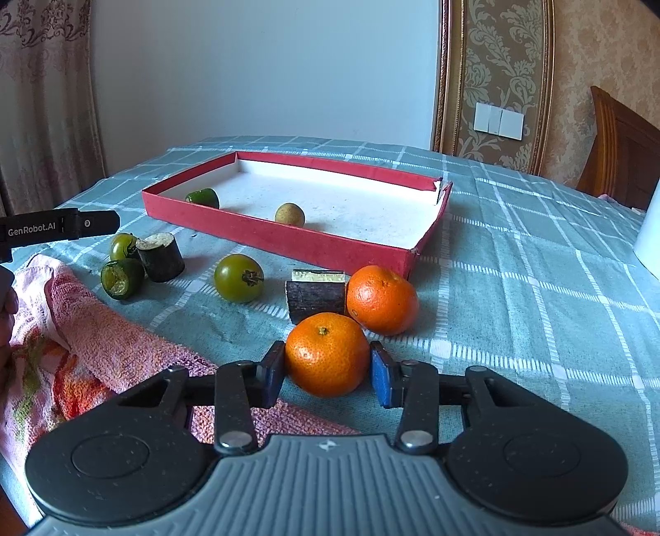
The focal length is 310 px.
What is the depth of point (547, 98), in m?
0.671
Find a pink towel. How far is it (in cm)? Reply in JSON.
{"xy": [83, 330], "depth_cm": 15.9}
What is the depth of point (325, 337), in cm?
12.4
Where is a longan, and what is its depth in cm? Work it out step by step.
Position in the image: (290, 215)
Edge pixels: (276, 211), (304, 217)
Span in the image = √((304 − 276)² + (217 − 211)²) = 29 px
Physical span ≈ 2.6 cm
Depth = focal length × physical span ÷ span in the image = 310 × 2.6 ÷ 29 = 27.8 cm
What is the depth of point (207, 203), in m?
0.297
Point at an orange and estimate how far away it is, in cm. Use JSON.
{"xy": [327, 351], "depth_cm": 12.0}
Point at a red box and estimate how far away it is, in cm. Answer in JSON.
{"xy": [289, 243], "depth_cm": 24.5}
